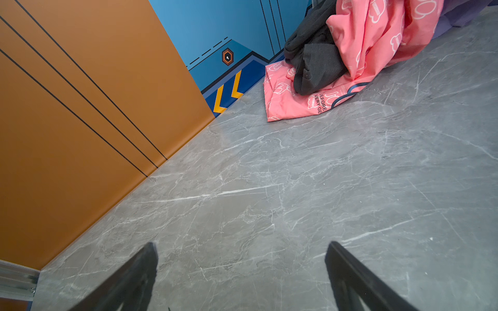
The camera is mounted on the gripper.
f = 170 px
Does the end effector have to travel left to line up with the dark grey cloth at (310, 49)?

No.

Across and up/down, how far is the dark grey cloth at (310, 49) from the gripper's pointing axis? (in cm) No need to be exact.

To line the gripper up with the dark grey cloth at (310, 49) in its own frame, it should move 14 cm to the right and 10 cm up.

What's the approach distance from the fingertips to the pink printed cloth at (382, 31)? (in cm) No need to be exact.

About 29 cm along the axis.

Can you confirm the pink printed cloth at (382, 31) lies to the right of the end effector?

Yes.

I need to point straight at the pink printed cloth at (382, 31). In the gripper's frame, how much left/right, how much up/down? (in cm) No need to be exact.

The gripper should go 25 cm to the right and 13 cm up.

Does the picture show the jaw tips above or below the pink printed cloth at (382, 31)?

The jaw tips appear below the pink printed cloth at (382, 31) in the picture.

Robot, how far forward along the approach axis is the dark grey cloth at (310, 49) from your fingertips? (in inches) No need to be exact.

14 in along the approach axis.

